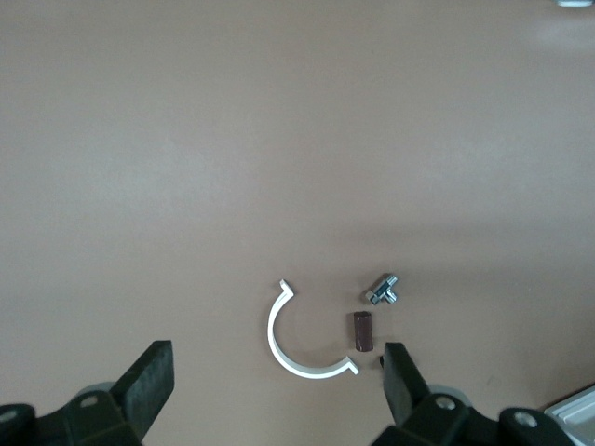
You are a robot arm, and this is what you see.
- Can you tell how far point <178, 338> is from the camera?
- about 23.7in
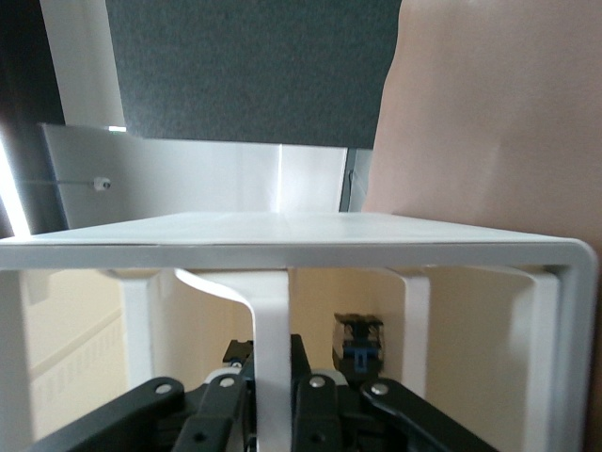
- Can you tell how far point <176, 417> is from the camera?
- about 4.2in
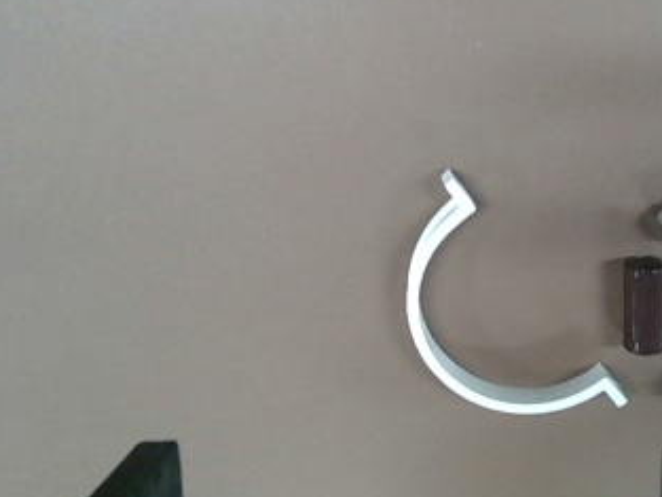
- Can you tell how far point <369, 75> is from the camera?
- about 20.3in
